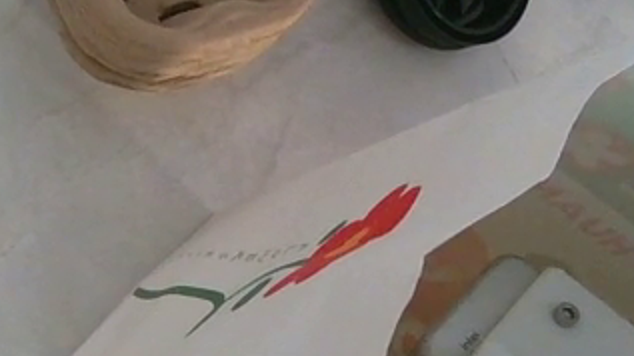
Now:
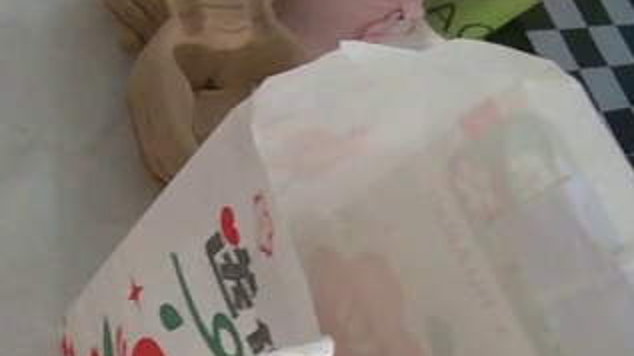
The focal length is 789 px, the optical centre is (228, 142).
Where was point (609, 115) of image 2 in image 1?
out of view
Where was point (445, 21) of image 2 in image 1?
out of view
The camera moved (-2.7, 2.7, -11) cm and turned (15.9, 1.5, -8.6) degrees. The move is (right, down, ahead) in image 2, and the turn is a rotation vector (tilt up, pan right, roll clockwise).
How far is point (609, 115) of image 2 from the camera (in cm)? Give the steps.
Match in image 1: out of view, so can't triangulate
Depth ≈ 63.9 cm
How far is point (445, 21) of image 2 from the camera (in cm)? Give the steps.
Match in image 1: out of view, so can't triangulate
Depth ≈ 62.6 cm
